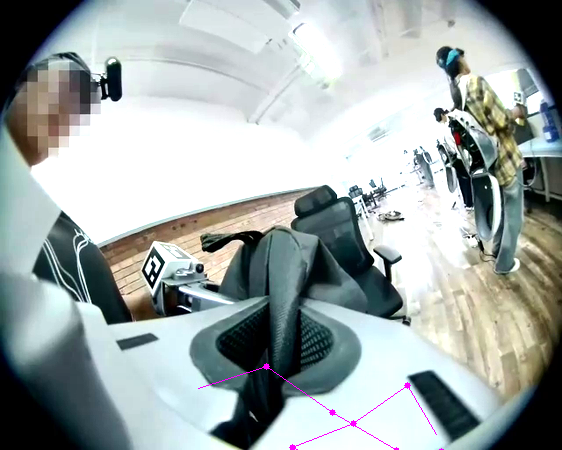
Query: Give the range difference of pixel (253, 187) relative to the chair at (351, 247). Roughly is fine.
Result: 0.5 metres.
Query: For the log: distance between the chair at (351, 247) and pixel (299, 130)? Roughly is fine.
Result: 3.2 metres.
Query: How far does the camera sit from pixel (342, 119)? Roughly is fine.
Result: 2.4 metres.
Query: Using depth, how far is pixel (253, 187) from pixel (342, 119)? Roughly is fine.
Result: 2.8 metres.
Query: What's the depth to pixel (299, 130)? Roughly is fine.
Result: 2.9 metres.
